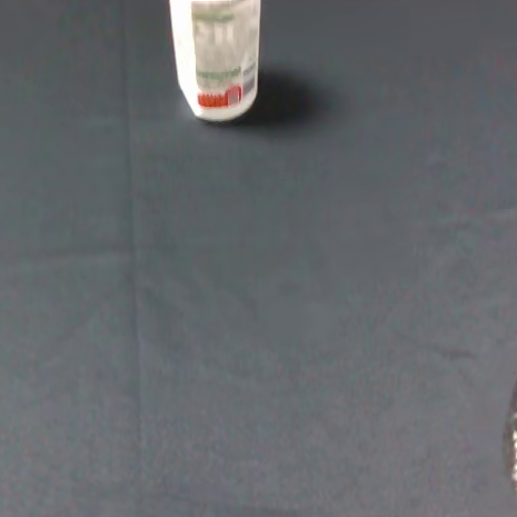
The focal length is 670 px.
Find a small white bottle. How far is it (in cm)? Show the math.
Pixel: (214, 16)
Edges: (175, 52), (258, 52)
Span in the image = 258 - 175 = 83 px
Physical span ~ 5.3 cm
Depth = focal length * physical span / span in the image = 670 * 5.3 / 83 = 42.8 cm
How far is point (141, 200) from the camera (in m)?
0.442
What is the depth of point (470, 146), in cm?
44.9
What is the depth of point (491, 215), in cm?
42.7
